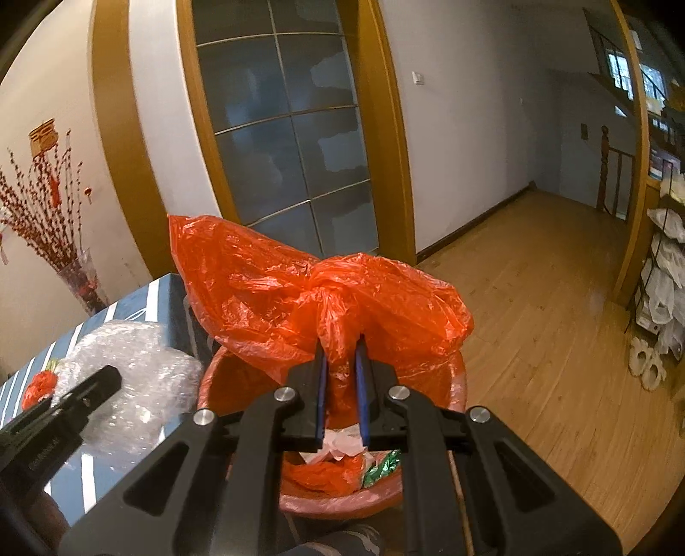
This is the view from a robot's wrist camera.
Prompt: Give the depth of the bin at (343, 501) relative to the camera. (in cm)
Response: Roughly 14.0 centimeters

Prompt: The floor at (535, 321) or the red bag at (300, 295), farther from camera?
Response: The floor

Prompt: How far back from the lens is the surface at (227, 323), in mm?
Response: Roughly 126 millimeters

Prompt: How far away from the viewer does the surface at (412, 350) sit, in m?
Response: Roughly 0.117 meters

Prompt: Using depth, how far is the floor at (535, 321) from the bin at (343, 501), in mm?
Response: Roughly 1395 millimeters

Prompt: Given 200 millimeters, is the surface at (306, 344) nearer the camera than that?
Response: Yes

